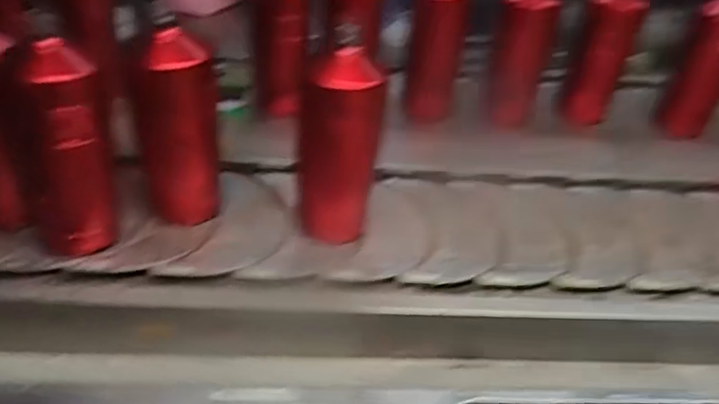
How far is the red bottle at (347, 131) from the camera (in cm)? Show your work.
Edges: (354, 22), (323, 241)
Real size ~ 21.6 cm
Size in the image = sqrt((354 - 323)**2 + (241 - 22)**2) = 221 px
Focal length ~ 580 px
Distance = focal length * real size / size in the image = 580 * 21.6 / 221 = 56.7 cm
